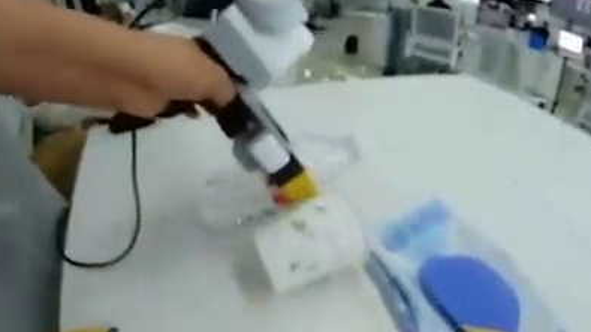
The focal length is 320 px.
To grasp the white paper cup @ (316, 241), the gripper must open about 2.2 in.
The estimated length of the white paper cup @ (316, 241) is 3.2 in.
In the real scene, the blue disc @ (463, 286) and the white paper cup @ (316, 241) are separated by 5.4 in, point to point.
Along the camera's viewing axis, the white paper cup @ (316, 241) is 9.4 in out.
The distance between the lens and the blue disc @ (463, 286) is 9.2 in.
